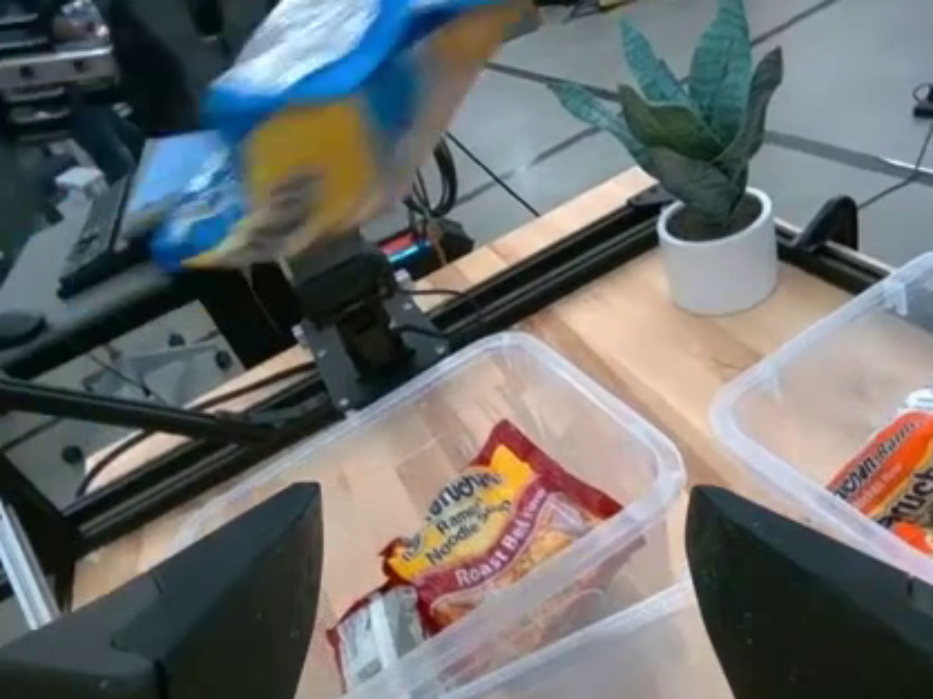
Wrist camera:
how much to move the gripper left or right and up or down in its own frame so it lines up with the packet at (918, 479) right: 22.0 centimeters / down: 10.6 centimeters
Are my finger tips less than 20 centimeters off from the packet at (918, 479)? no
